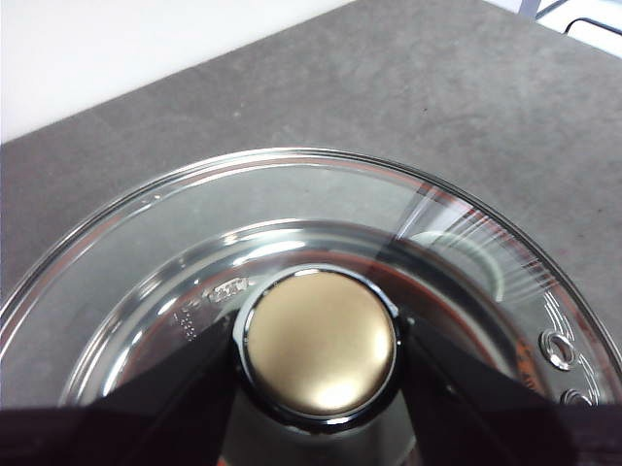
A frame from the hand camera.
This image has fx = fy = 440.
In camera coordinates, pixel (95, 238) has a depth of nineteen centimetres.
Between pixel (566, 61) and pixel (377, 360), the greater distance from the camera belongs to pixel (566, 61).
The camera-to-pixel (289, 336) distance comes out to eleven centimetres.
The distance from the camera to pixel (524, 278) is eighteen centimetres.
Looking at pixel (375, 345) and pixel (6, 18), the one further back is pixel (6, 18).
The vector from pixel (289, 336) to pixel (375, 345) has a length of two centimetres.
